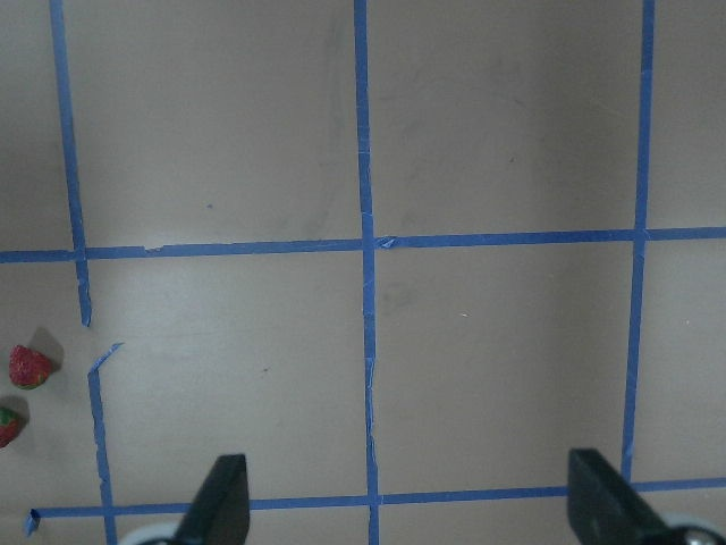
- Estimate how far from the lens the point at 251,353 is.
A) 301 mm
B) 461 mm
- B)
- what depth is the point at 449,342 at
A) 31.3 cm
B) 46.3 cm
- B)
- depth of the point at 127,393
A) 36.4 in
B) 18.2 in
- B)
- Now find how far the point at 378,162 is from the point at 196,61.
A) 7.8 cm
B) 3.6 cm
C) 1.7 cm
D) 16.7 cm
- D)
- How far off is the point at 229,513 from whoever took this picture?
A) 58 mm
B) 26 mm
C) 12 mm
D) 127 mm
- D)
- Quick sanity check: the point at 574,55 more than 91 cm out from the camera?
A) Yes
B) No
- B)
